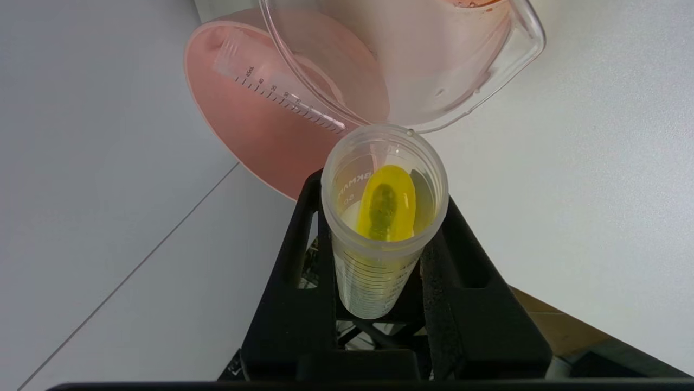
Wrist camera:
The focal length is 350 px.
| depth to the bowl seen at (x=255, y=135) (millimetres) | 292 |
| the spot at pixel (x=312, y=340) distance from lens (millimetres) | 69 |
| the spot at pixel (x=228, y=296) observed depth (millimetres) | 584 |
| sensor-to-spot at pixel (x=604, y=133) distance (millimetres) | 198 |
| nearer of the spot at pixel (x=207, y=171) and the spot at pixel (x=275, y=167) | spot at pixel (x=275, y=167) |
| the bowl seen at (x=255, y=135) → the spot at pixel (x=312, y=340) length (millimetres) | 246 |
